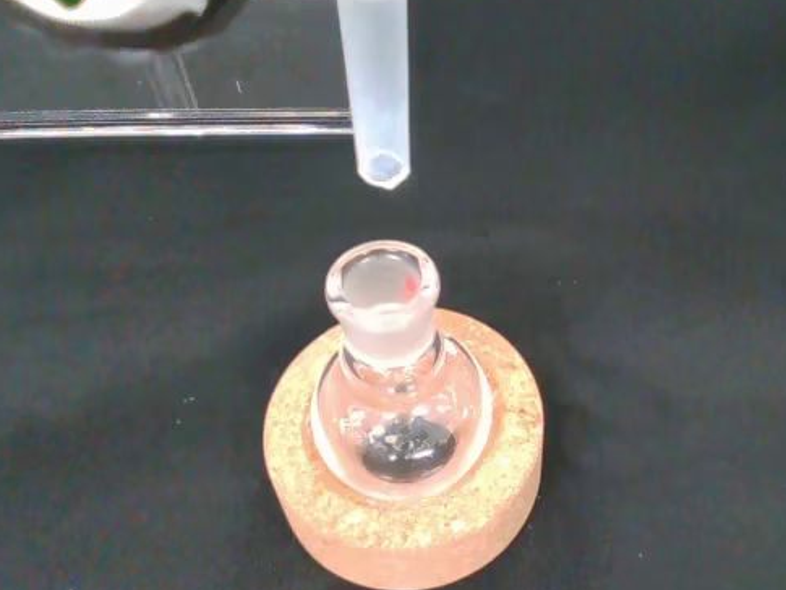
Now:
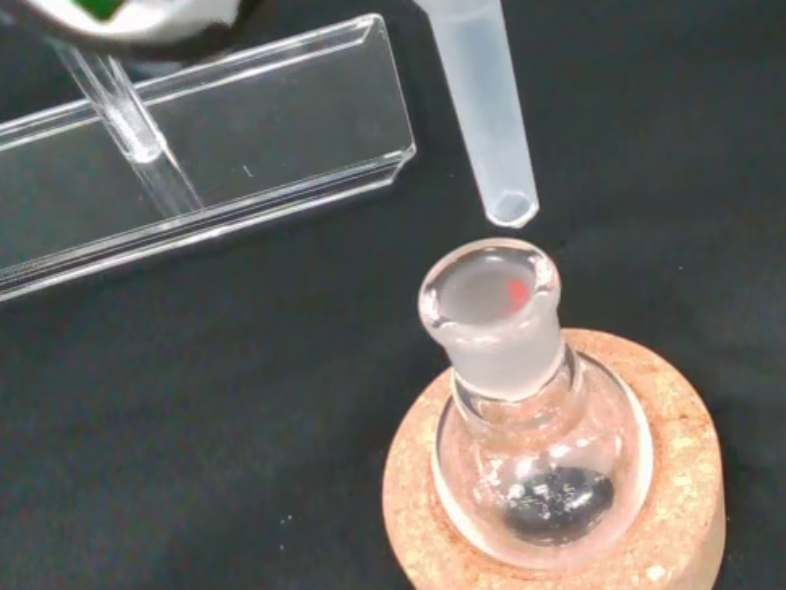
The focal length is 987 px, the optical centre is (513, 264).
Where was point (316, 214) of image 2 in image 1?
[287, 143]
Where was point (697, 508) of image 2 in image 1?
[507, 485]
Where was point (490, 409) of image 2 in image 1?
[364, 370]
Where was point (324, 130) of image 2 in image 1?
[315, 68]
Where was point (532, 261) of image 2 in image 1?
[419, 265]
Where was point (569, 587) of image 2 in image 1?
[389, 518]
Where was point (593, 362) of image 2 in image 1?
[462, 350]
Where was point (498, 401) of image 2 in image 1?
[371, 366]
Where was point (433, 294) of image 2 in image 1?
[339, 276]
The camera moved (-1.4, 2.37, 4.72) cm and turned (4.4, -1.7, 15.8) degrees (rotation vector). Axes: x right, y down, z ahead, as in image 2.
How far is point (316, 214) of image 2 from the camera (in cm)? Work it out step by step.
Same point in image 1: (287, 143)
Lens distortion: small
Corrected for the turn = (287, 143) rotated by (-4.4, 1.7, -15.8) degrees = (304, 280)
Shift in y = 280 − 214 = 66 px
Pixels from centre = 280 − 264 = 16 px
Depth = (focal length × move down − pixels from centre × move ahead) / shift = (987 × 2.37 − 16 × 4.72) / 66 = (2339.19 − 75.52) / 66 = 2263.67 / 66 = 34.3 cm
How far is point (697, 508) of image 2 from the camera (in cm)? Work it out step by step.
Same point in image 1: (507, 485)
Lens distortion: small
Corrected for the turn = (507, 485) rotated by (-4.4, 1.7, -15.8) degrees = (608, 555)
Shift in x = 608 − 697 = -89 px
Pixels from centre = 608 − 513 = 95 px
Depth = (focal length × move right − pixels from centre × move ahead) / shift = (987 × (-1.4) − 95 × 4.72) / (-89) = (-1381.8 − 448.4) / (-89) = -1830.2 / (-89) = 20.6 cm
